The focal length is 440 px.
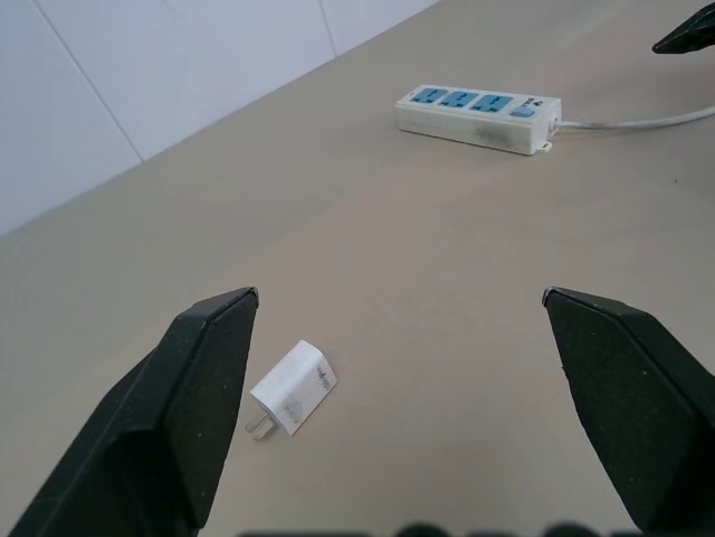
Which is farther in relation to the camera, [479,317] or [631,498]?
[479,317]

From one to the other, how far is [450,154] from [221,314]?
0.413m

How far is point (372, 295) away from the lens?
1.112 ft

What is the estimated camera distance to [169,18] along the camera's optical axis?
0.612 metres

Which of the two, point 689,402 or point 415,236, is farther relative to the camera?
point 415,236

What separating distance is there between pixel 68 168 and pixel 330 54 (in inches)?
18.17

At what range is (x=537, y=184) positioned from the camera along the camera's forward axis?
1.250ft

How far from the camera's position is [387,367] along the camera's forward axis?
28.9 centimetres

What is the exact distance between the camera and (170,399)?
6.1 centimetres

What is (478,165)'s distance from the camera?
0.426 metres

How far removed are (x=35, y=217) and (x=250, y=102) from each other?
0.365 m

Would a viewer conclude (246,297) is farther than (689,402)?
Yes

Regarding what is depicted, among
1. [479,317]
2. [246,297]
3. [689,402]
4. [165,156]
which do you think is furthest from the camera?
[165,156]

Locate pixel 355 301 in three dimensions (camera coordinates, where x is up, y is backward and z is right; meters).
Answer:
(-0.025, -0.340, 0.000)

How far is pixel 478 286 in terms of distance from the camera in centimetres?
31.7

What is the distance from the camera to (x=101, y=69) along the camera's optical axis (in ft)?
1.929

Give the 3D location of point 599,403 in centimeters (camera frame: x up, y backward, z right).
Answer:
(-2.5, -8.0, 4.5)

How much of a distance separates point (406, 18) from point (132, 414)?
0.938m

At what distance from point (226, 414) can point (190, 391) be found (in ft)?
0.058

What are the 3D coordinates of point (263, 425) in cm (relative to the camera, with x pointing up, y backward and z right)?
(-9.8, -27.6, -5.8)

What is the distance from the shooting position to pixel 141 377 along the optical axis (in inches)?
2.51

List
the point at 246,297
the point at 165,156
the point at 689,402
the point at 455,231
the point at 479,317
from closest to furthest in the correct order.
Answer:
the point at 689,402, the point at 246,297, the point at 479,317, the point at 455,231, the point at 165,156

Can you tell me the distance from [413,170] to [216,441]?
1.340 ft
